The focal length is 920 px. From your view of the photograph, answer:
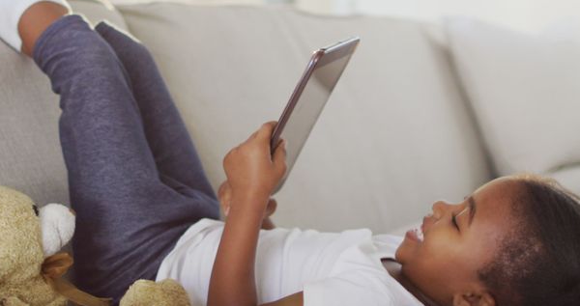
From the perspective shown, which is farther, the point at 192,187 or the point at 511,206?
the point at 192,187

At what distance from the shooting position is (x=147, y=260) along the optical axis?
113 cm

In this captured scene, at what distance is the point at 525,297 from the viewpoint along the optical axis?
950 mm

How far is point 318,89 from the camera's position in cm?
111

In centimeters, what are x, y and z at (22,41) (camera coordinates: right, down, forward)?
(-36, -15, 122)

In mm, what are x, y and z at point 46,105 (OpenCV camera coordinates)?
(-330, -64, 1237)

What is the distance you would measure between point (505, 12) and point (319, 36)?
2666 mm

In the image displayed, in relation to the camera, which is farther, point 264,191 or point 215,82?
point 215,82

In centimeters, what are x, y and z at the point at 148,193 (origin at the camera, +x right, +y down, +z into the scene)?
(-18, 5, 115)

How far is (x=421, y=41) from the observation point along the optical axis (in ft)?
7.90

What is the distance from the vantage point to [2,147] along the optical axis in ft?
3.64

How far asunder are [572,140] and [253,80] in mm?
1016

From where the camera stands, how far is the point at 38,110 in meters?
1.21

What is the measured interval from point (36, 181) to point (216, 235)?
234 mm

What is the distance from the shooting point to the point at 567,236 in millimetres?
951

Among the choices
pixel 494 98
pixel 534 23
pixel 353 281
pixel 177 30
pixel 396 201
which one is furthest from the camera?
pixel 534 23

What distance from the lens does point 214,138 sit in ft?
4.98

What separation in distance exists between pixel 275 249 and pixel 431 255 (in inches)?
8.2

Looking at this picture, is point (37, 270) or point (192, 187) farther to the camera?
point (192, 187)

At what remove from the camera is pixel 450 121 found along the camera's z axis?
2.33 metres

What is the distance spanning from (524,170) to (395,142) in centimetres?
44

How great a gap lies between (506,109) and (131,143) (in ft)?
4.61

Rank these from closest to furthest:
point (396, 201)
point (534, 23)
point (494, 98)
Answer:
point (396, 201) < point (494, 98) < point (534, 23)
